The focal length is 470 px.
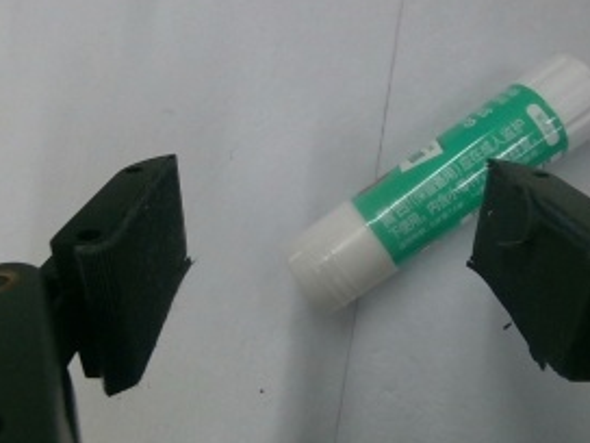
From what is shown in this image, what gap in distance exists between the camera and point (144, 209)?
8.9cm

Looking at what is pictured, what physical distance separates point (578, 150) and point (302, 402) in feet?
0.39

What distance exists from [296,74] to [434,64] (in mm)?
46

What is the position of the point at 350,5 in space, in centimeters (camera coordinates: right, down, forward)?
(1.9, -7.4, 16.2)

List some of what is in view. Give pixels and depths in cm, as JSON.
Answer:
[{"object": "glue stick", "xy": [452, 174], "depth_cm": 12.6}]

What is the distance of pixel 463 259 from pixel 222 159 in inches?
3.47

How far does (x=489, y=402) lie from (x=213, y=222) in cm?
10.7

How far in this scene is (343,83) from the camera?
16.1 centimetres

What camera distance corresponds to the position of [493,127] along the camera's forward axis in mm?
126

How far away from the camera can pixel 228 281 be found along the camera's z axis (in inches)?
6.49

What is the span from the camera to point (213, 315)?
0.542 feet

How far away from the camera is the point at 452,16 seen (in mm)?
154

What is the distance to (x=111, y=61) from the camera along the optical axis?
18.2 centimetres

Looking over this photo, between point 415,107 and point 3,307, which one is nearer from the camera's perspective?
point 3,307

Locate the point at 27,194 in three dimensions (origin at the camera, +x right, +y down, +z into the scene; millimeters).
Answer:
(-105, -11, 185)

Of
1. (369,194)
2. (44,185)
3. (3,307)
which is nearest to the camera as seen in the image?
(3,307)

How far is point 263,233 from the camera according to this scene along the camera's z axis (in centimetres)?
16.2

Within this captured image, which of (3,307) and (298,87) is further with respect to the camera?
(298,87)
